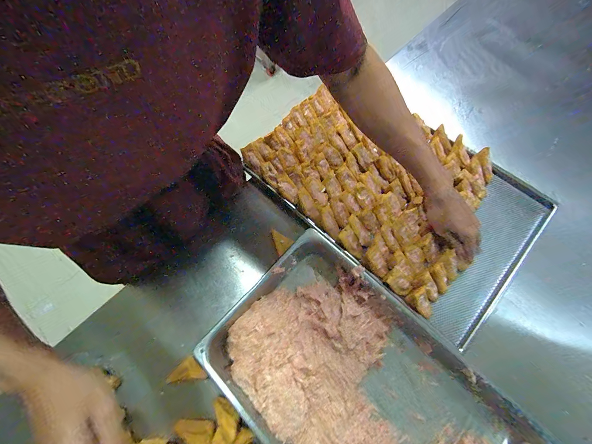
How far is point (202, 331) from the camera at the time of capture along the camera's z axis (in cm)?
54.1

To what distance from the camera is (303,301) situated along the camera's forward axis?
1.704ft

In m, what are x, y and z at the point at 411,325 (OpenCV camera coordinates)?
(0.225, 0.203, 0.494)

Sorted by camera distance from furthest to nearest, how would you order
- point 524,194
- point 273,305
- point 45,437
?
point 524,194 > point 273,305 > point 45,437

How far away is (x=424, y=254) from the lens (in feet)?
1.739

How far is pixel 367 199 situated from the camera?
0.582m

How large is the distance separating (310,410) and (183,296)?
345 mm

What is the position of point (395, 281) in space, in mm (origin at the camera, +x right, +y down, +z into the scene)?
(193, 115, 490)

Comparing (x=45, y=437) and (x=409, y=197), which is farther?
(x=409, y=197)

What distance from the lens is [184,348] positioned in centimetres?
52.8

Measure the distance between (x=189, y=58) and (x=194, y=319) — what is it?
0.487 m

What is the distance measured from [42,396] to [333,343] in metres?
0.400

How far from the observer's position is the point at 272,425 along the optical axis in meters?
0.424

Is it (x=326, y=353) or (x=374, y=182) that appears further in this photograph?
(x=374, y=182)

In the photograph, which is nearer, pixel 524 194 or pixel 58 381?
pixel 58 381

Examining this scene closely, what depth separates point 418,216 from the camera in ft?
1.843

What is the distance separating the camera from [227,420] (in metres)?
0.444

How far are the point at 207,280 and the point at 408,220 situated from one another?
18.53 inches

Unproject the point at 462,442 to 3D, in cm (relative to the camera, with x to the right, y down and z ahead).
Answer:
(28.4, 37.6, 43.1)

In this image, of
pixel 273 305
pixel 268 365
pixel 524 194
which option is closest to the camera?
pixel 268 365

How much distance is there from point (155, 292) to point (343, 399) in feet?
1.429

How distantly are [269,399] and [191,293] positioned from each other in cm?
27.1

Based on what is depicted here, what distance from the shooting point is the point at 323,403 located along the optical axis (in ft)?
1.446
